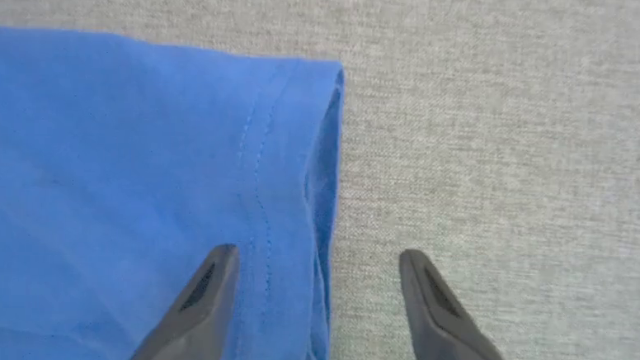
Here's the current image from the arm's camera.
the point at <564, 11> depth from viewpoint: 0.130 m
the point at <217, 3> camera distance: 0.129 m
sensor-to-point at <534, 339> distance: 0.122 m
the point at <190, 228> to the point at <411, 178> dist: 0.066 m
sensor-to-point at <411, 178> distance: 0.124 m
